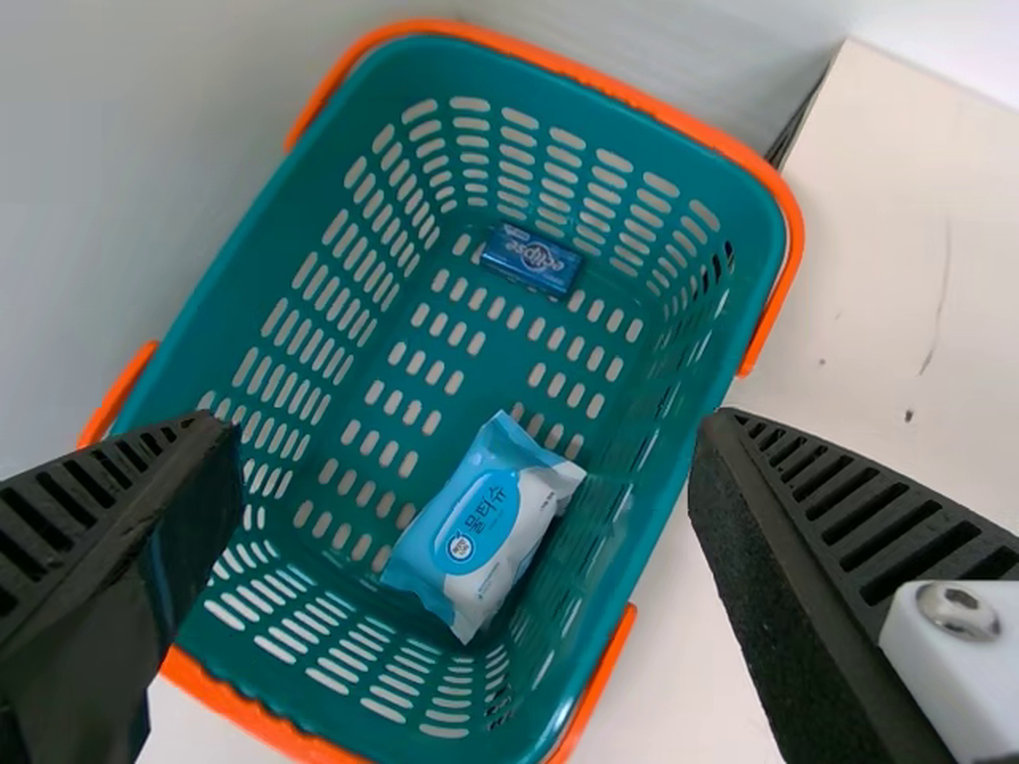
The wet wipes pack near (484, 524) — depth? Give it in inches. roughly 17.1 inches
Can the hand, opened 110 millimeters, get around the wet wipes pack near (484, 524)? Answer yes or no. yes
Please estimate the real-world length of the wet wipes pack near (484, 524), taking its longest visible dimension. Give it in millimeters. roughly 141 millimeters
